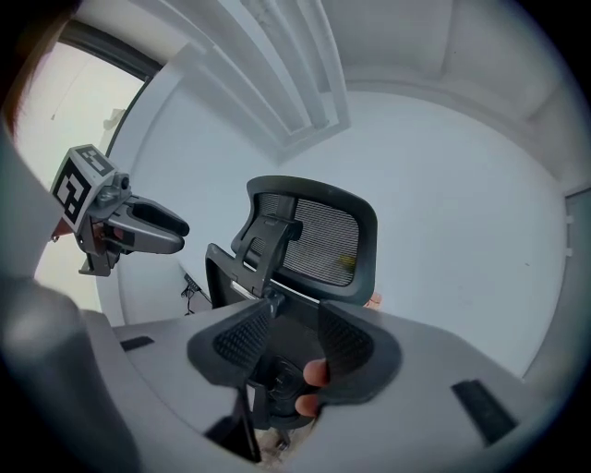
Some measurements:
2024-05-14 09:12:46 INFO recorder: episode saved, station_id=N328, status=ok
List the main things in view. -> office chair, grippers, fingers, marker cube, white walls
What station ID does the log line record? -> N328
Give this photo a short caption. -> Gripper's view of a black mesh office chair
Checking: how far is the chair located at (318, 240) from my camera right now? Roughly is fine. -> roughly 9 in
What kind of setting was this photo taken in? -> an indoor room with white walls
